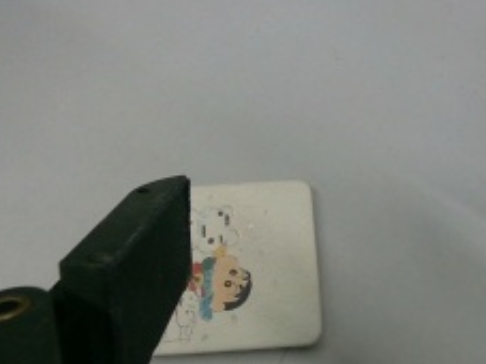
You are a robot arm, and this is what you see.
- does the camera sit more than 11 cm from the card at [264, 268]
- Yes.
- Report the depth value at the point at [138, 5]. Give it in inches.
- Around 9.4 in.
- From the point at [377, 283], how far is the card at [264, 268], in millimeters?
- Around 38 mm.
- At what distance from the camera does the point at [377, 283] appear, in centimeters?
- Around 15.0 cm.
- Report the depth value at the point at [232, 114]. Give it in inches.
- Around 7.7 in.
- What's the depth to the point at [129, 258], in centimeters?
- Around 6.7 cm.
